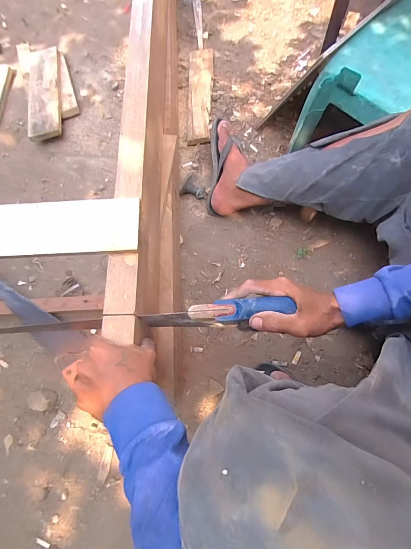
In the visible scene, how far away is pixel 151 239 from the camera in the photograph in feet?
1.76

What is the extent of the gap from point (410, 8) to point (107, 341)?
863mm

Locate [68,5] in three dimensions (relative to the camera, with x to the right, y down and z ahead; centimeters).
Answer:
(-48.3, -94.9, 105.4)

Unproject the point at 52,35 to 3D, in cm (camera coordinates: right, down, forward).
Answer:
(-51.2, -79.8, 99.7)

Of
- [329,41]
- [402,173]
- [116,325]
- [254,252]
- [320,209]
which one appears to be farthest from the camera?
[329,41]

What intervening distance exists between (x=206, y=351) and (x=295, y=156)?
48.1 centimetres

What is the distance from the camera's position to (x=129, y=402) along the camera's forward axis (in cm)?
32.2

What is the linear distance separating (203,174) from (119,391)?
63.3 cm

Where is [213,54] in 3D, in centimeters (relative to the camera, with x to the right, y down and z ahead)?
(2.4, -66.3, 89.9)

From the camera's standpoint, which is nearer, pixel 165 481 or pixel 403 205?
pixel 165 481

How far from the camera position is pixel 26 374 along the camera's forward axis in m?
0.68

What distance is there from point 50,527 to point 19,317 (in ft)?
1.41

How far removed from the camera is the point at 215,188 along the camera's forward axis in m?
0.74

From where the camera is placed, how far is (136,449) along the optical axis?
0.956 feet

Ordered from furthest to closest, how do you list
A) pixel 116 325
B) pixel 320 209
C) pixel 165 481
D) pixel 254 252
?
1. pixel 254 252
2. pixel 320 209
3. pixel 116 325
4. pixel 165 481

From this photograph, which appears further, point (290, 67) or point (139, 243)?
point (290, 67)

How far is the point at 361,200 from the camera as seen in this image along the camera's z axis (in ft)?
1.88

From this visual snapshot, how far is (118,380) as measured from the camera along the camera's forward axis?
34.7 cm

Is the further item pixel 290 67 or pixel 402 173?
pixel 290 67

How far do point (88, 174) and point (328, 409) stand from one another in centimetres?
84.0

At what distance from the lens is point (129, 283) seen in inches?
16.84

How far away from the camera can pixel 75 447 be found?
0.63m

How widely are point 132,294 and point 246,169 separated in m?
0.44
